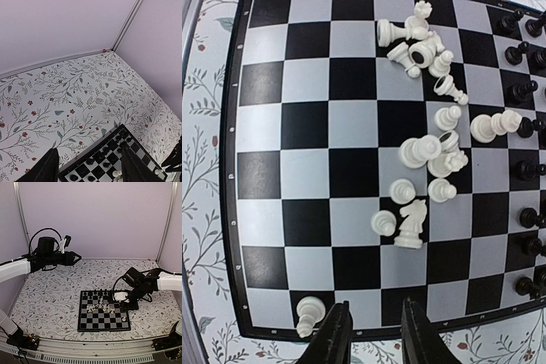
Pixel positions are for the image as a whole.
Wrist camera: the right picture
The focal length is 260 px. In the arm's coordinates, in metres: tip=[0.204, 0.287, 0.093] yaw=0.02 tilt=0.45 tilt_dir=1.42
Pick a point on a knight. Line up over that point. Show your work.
Knight: at (410, 223)
Spot straight below the gripper: (365, 260)
Gap right in the picture ≈ 0.028 m
Gap up in the picture ≈ 0.025 m
Picture right, in the arm's axes = (cos(yaw), sin(yaw)) = (cos(0.02), sin(0.02)) = (1.000, 0.020)
Picture up, in the arm's axes = (-sin(yaw), cos(yaw)) = (-0.020, 1.000)
Move = gap right × picture right + gap up × picture up = 0.028 × (1.000, 0.020) + 0.025 × (-0.020, 1.000) = (0.028, 0.026) m
New position = tip + move = (0.204, 0.287) + (0.028, 0.026) = (0.232, 0.313) m
Length of the move = √(0.028² + 0.026²) = 0.038 m
Lined up already (within 0.02 m)? 0.038 ≥ 0.02, so no
